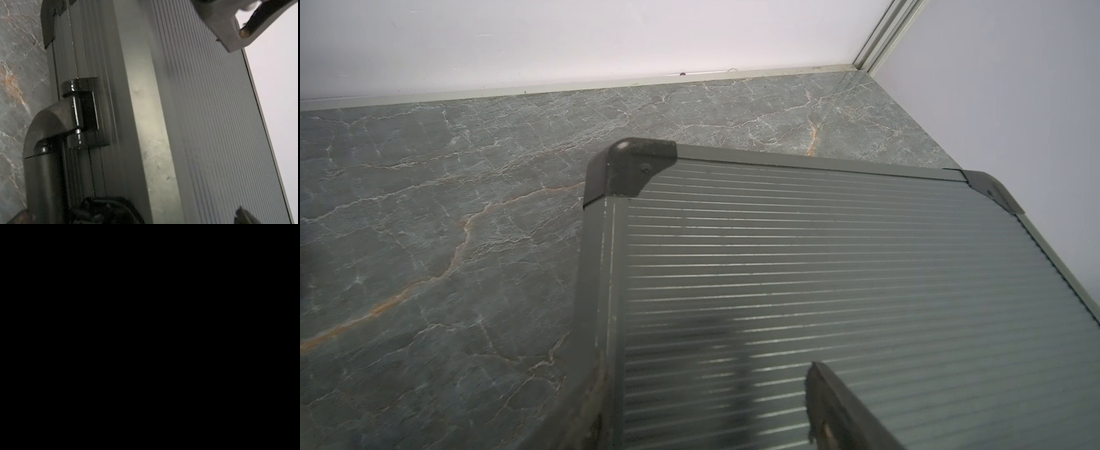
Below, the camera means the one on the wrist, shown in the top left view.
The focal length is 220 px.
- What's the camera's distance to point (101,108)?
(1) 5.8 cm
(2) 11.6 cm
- 2
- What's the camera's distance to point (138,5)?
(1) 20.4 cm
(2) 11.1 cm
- 2
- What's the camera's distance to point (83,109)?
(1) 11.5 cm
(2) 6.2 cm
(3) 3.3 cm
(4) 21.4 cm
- 1
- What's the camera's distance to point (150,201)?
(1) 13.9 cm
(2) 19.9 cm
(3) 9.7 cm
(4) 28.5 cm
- 3
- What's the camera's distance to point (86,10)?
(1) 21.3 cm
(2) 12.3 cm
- 2
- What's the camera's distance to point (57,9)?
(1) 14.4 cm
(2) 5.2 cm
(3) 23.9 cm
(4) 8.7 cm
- 1
